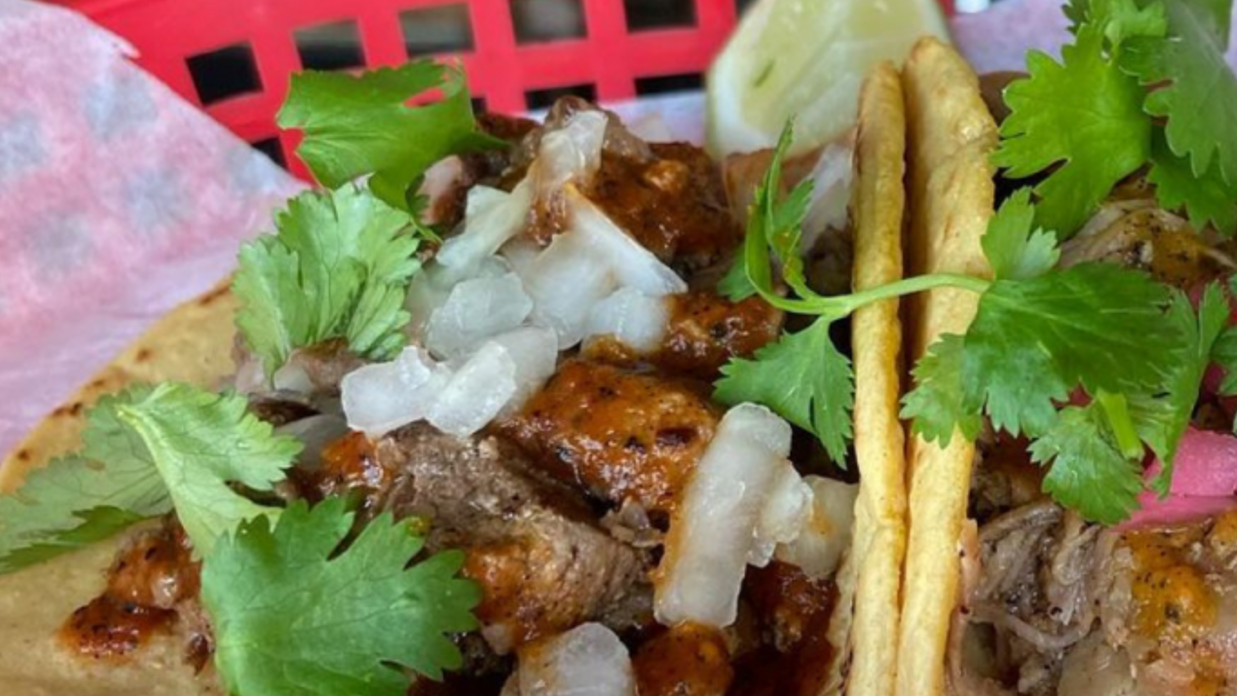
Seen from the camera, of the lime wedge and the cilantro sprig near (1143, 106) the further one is the lime wedge.
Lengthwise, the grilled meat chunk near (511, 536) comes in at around 2.9 cm.
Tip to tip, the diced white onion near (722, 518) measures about 2.1 cm.
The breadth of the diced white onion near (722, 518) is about 0.7 cm.
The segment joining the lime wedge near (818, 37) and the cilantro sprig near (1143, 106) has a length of 7.6 cm.
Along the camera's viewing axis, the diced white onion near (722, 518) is 20.1 cm out.
